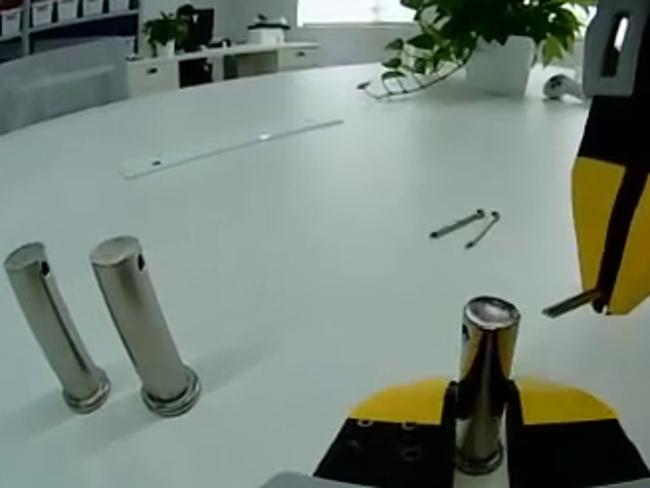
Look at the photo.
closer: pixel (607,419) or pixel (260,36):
pixel (607,419)
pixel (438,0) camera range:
25.4 inches
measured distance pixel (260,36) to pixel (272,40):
5.1 inches
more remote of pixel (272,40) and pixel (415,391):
pixel (272,40)
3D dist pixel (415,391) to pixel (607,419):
1.8 inches
